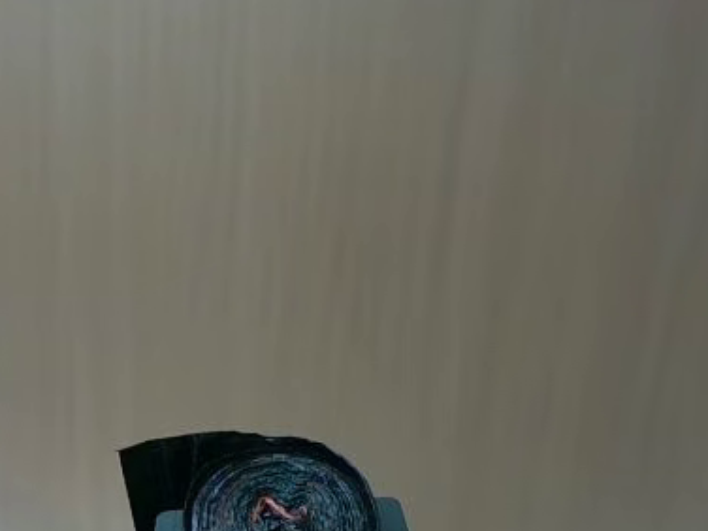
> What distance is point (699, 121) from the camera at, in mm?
462
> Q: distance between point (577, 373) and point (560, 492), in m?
0.087
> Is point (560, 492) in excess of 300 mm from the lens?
yes
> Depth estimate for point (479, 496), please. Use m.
0.517
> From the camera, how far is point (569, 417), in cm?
50.4
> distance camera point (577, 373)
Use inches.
19.6
